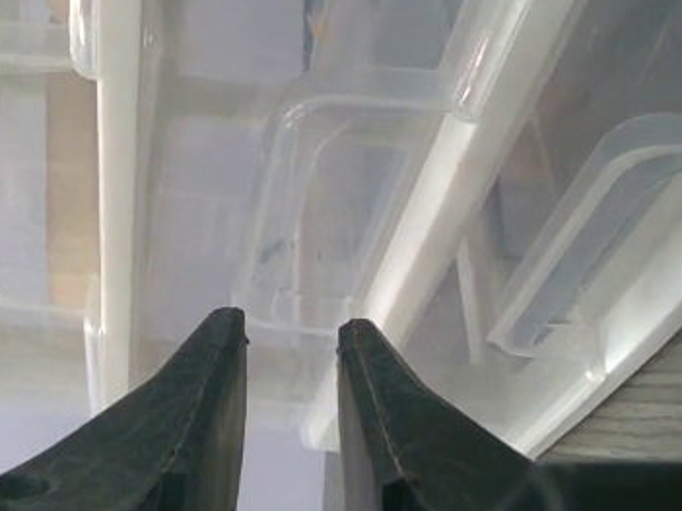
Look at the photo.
Depth-wise, the spot at [467, 484] or the spot at [657, 311]: which comes first?
Answer:
The spot at [467, 484]
What depth would a depth sensor at the camera report for the spot at [677, 272] in mm? No need to be exact.
Answer:
About 193 mm
The spot at [239, 331] and the spot at [16, 478]: which of them is farther from the lens?
Answer:
The spot at [239, 331]
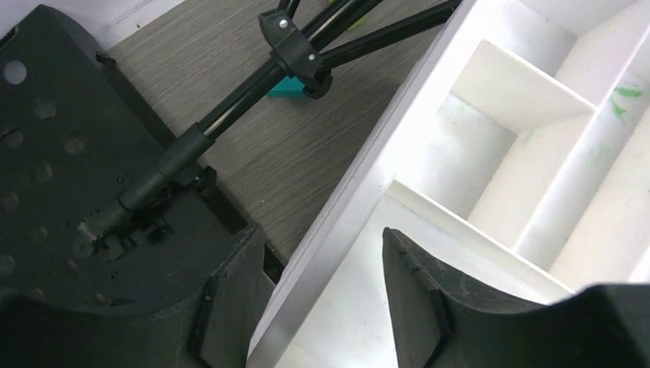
Depth-wise, the spot at [105, 67] or the spot at [539, 154]: which comes first?
Answer:
The spot at [539, 154]
What depth would a depth sensor at the camera report for the spot at [131, 134] in mm? No need to be exact.
Answer:
About 347 mm
The spot at [377, 250] and the spot at [408, 40]: which of them is farther from the lens?
Answer:
The spot at [408, 40]
